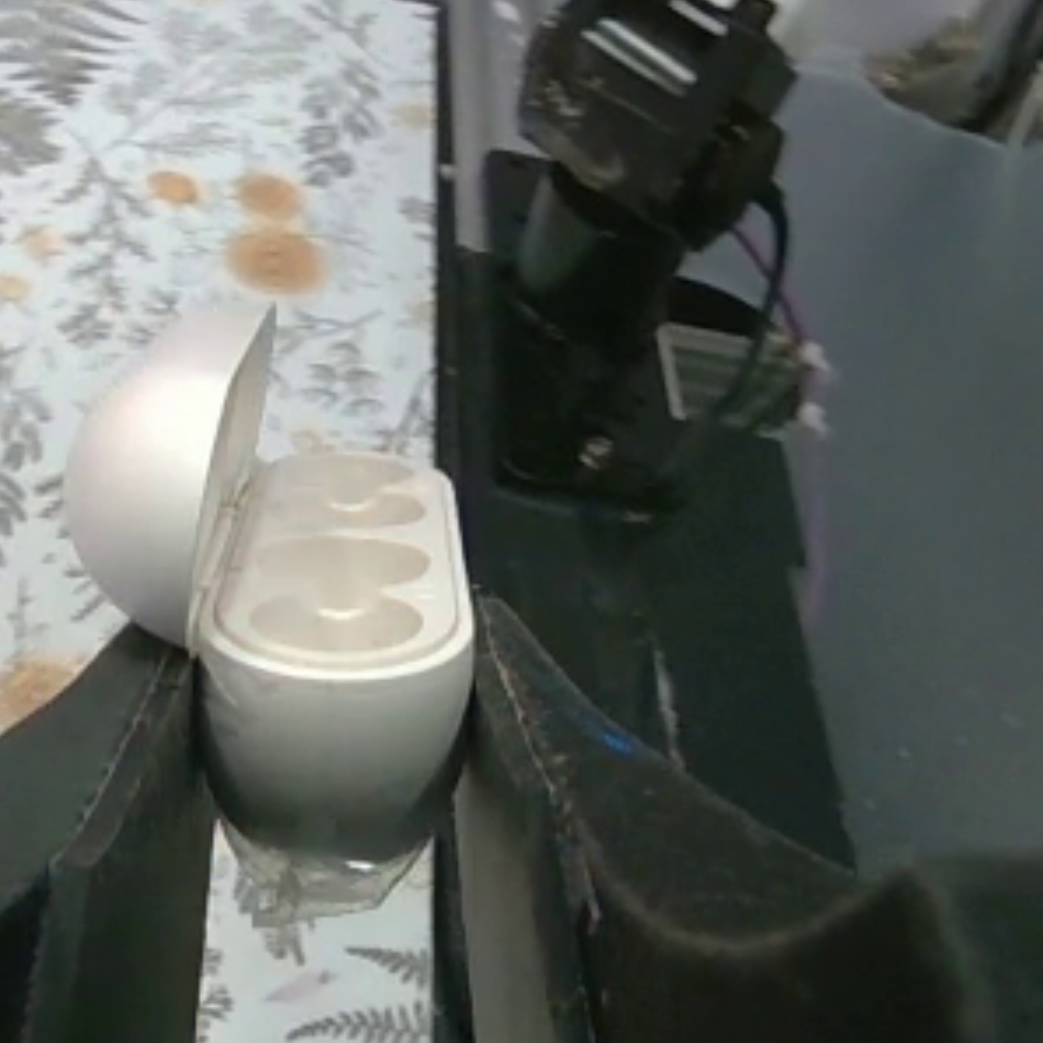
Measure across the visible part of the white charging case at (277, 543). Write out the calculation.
True span ≈ 4.9 cm
Endpoints: (161, 334), (429, 814)
Span in pixels = √((429 − 161)² + (814 − 334)²) = 550 px
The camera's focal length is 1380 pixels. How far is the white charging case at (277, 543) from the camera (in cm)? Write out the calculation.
Distance = focal length × true span ÷ span in pixels = 1380 × 4.9 ÷ 550 = 12.3 cm
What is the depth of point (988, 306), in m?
0.63
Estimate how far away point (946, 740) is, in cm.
45.5
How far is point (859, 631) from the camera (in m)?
0.48
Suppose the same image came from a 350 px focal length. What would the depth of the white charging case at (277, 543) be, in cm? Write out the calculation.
Distance = focal length × true span ÷ span in pixels = 350 × 4.9 ÷ 550 = 3.1 cm
